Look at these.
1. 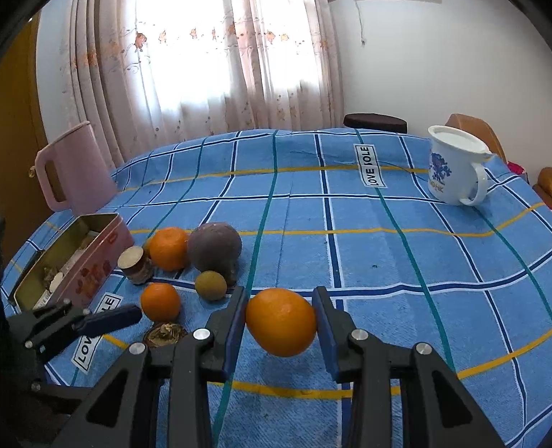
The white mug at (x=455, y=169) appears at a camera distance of 21 centimetres.
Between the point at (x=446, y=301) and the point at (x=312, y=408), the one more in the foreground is the point at (x=312, y=408).
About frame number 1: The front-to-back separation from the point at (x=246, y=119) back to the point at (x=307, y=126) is 58 centimetres.
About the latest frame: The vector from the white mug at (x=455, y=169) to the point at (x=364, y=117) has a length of 190 centimetres.
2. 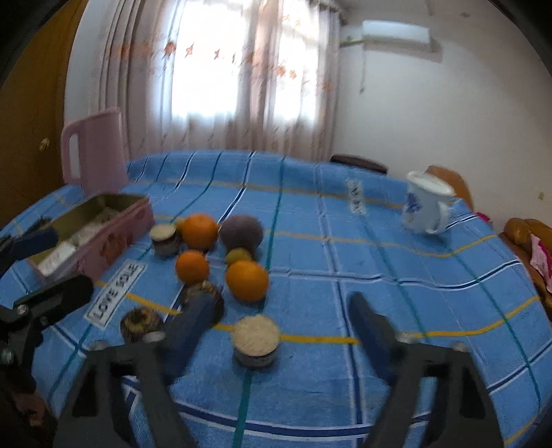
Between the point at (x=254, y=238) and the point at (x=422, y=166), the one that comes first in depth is the point at (x=254, y=238).
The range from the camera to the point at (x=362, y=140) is 218 centimetres.
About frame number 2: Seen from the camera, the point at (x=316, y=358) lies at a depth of 14 centimetres.
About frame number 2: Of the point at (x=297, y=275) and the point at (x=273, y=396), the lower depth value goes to the point at (x=273, y=396).
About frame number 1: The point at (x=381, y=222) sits 23 centimetres from the camera.
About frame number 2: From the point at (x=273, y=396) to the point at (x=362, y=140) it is 262 centimetres.
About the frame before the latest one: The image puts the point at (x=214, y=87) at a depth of 115 centimetres.
